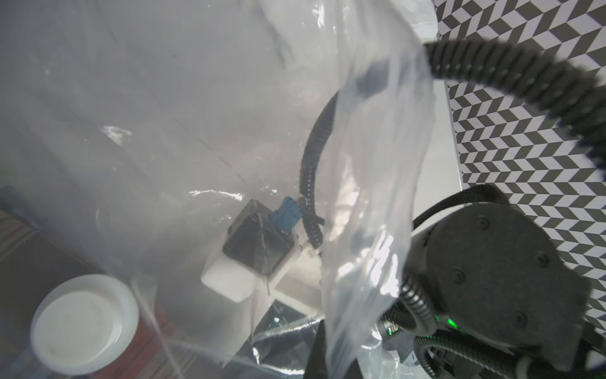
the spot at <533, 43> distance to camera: 37.2 centimeters
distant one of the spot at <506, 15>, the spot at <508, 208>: The spot at <506, 15>
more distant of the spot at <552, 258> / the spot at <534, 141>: The spot at <534, 141>
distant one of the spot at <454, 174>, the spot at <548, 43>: The spot at <454, 174>
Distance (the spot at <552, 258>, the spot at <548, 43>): 49.1 centimeters
